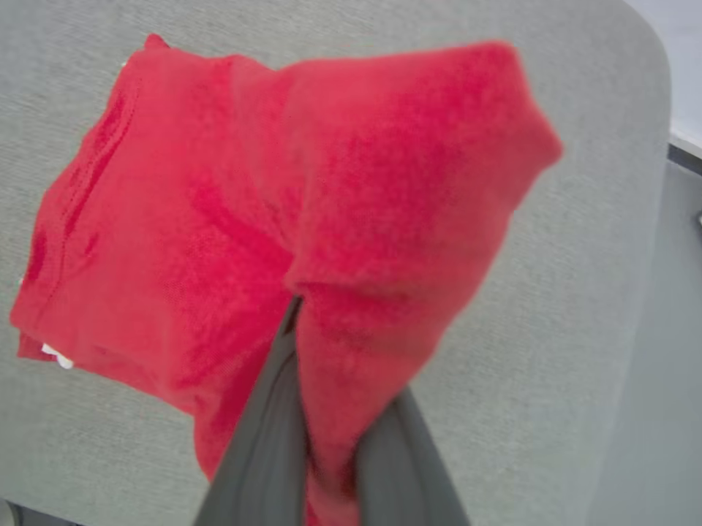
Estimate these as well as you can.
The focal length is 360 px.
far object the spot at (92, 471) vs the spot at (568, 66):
the spot at (568, 66)
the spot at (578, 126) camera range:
256 mm
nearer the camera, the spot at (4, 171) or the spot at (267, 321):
the spot at (267, 321)
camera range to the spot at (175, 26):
201 mm
